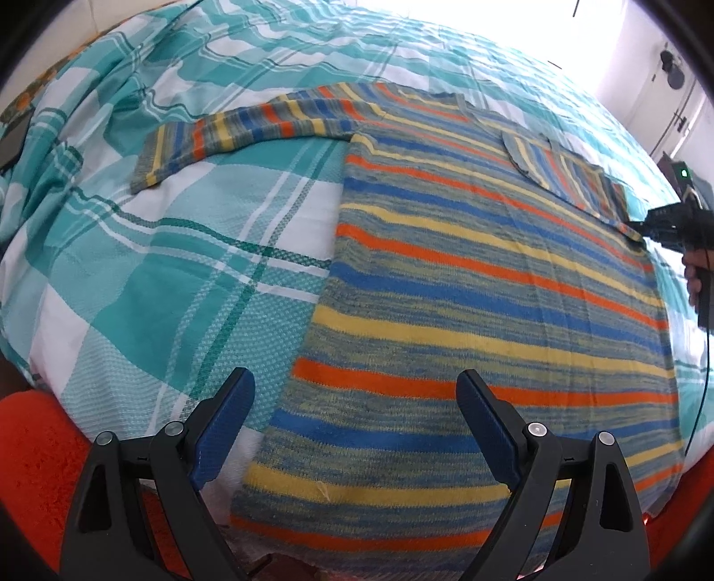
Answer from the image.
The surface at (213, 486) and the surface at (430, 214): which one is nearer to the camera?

the surface at (213, 486)

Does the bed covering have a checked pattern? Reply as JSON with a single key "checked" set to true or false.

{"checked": true}

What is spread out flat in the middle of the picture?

A striped long-sleeved shirt

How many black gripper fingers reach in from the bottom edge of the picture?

Two black gripper fingers reach in from the bottom edge.

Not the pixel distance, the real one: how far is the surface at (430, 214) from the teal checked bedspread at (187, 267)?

159 mm

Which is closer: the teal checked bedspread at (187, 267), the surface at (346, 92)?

the teal checked bedspread at (187, 267)

